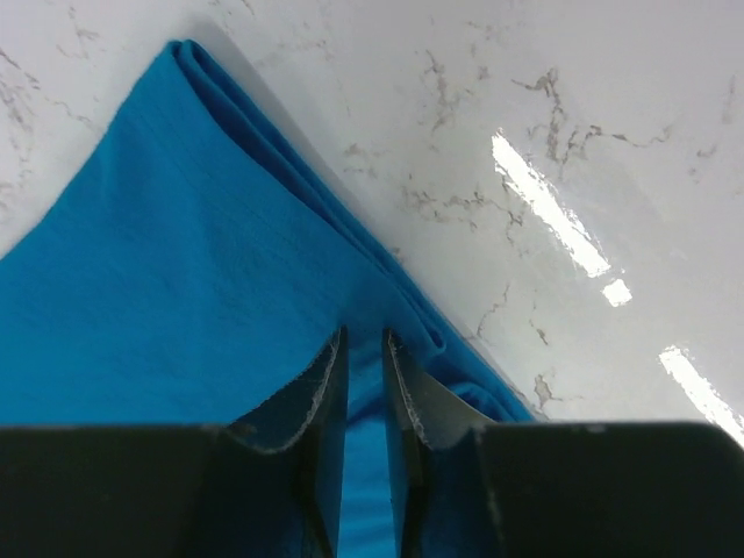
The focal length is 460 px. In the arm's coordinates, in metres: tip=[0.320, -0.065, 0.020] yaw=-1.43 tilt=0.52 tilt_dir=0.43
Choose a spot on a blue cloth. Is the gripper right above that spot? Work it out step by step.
Blue cloth: at (190, 272)
Spot straight below the gripper: (366, 335)
Error right in the picture ≈ -0.060 m
Error up in the picture ≈ 0.021 m
Picture right, in the arm's axes = (cos(yaw), sin(yaw)) = (cos(-1.43), sin(-1.43)) = (0.140, -0.990)
Picture up, in the arm's axes = (-sin(yaw), cos(yaw)) = (0.990, 0.140)
Move = error right * picture right + error up * picture up = -0.060 * (0.140, -0.990) + 0.021 * (0.990, 0.140) = (0.012, 0.062) m
New position = tip + move = (0.320, -0.065) + (0.012, 0.062) = (0.332, -0.003) m
Distance to move = sqrt(0.012^2 + 0.062^2) = 0.063 m
Lined up (within 0.02 m)? 0.063 >= 0.02, so no
